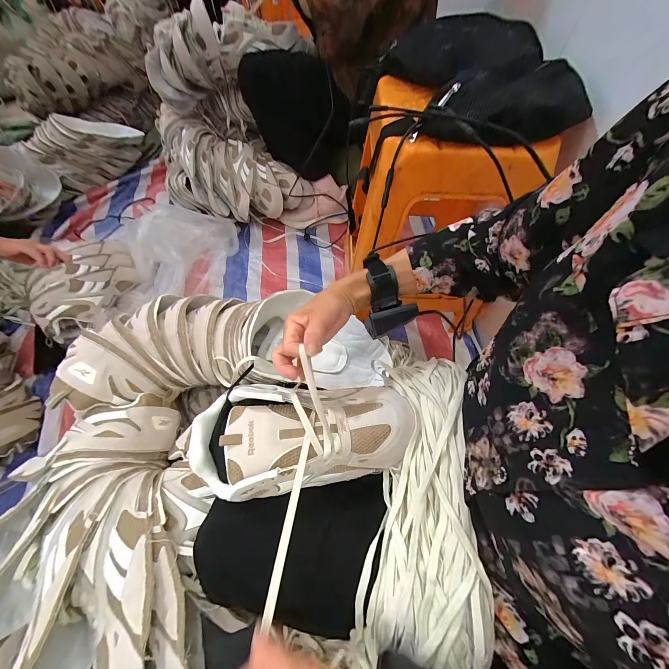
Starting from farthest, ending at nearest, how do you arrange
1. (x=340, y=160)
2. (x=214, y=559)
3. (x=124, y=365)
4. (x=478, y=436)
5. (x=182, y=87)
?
(x=340, y=160) > (x=182, y=87) > (x=124, y=365) > (x=214, y=559) > (x=478, y=436)

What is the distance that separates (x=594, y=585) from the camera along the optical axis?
0.527 feet

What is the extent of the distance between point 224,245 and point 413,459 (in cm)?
82.9

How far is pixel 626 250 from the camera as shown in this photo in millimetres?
169

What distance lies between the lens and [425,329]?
831 mm

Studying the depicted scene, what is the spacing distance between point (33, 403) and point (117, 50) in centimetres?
114.6

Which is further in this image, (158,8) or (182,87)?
(158,8)

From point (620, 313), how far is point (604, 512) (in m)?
0.123

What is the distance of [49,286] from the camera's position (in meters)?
0.656

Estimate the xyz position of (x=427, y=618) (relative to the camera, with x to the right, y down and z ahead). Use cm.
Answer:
(8.6, 26.5, 26.2)

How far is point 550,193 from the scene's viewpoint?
22.7cm

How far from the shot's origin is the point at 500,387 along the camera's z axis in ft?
0.787

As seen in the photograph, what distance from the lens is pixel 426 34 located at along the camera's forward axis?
0.487 meters

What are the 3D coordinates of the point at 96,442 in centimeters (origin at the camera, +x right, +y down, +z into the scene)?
(-31.8, 14.5, 37.5)

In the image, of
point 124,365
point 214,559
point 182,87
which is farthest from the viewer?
point 182,87

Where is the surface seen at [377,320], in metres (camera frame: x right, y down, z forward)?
(0.055, -0.018, 0.364)

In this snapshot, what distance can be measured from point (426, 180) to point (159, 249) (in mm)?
715

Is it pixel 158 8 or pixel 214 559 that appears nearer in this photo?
pixel 214 559

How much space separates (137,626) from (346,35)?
1.011 m

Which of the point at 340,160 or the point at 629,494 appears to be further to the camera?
the point at 340,160

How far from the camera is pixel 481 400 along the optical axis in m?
0.267

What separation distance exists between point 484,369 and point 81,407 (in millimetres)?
524

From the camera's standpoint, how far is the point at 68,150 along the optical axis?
888 millimetres
